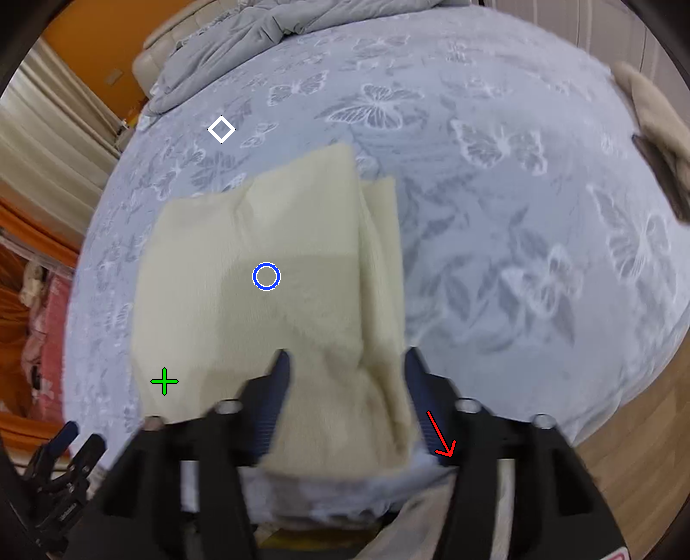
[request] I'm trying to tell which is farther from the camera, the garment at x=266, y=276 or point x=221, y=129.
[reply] Point x=221, y=129
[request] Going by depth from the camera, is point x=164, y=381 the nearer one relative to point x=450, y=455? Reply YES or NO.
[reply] NO
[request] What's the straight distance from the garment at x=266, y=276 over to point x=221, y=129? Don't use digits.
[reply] Forty-four centimetres
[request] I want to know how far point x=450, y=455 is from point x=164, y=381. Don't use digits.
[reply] Twenty-one centimetres
